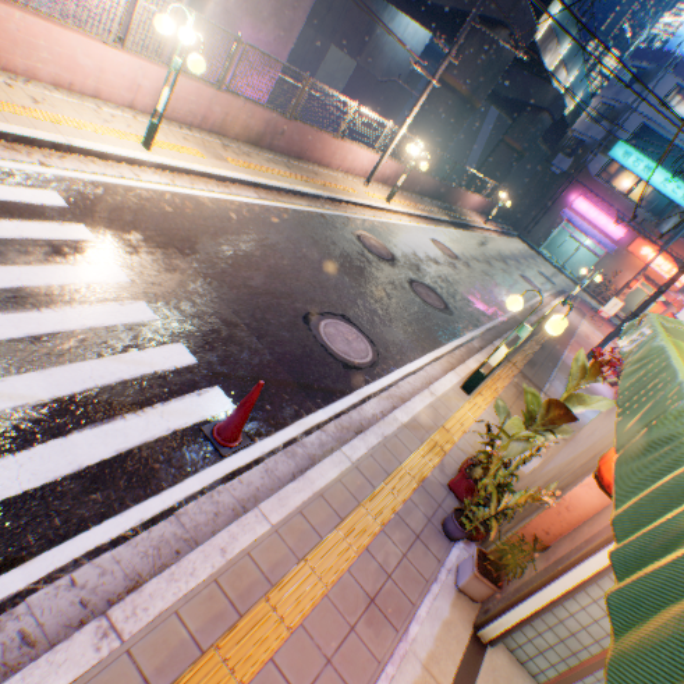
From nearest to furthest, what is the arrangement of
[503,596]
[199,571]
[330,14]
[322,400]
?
[199,571]
[503,596]
[322,400]
[330,14]

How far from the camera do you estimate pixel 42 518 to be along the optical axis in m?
3.38

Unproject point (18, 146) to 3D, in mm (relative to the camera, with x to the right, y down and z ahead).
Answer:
(-4571, -2790, 6596)

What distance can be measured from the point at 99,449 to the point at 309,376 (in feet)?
9.48

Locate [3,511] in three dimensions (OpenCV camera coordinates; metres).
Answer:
(-2.33, 1.17, 3.29)

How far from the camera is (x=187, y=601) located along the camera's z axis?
3261mm

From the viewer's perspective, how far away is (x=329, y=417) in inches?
233

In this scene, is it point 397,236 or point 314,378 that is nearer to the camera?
point 314,378

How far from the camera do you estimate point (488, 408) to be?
8198mm

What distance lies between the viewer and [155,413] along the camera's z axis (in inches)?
179

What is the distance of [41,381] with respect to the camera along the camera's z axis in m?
4.15

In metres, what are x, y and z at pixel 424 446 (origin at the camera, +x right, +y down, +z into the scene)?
(1.16, 1.44, 6.17)

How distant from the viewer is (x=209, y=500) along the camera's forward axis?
13.6 ft

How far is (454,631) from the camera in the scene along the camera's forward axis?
4.23 meters

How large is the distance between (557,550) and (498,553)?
765 millimetres

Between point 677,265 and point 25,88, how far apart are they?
1529cm

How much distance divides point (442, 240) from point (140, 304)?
1482 cm

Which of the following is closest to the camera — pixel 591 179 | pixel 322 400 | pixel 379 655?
pixel 379 655

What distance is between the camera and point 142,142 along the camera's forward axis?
8543 mm

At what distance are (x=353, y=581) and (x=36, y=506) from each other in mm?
2578

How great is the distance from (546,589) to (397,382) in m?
4.05

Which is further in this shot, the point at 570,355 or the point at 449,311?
the point at 570,355

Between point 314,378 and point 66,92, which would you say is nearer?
point 314,378
